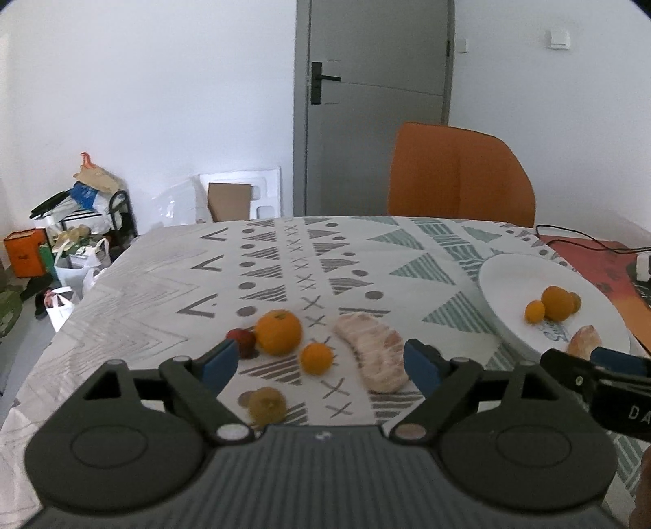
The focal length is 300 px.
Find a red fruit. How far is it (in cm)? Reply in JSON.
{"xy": [245, 338], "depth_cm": 23.6}
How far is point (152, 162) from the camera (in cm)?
146.1
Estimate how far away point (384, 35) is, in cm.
124.4
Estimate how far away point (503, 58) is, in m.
0.932
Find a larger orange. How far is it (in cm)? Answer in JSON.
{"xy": [279, 331], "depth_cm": 23.5}
